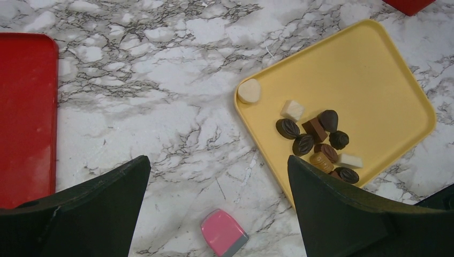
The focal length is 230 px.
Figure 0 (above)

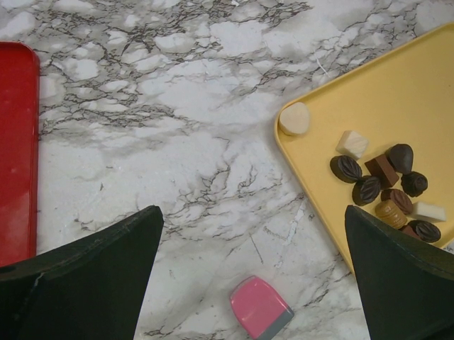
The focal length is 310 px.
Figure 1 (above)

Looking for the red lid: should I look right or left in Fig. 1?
left

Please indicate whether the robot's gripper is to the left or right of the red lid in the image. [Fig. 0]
right

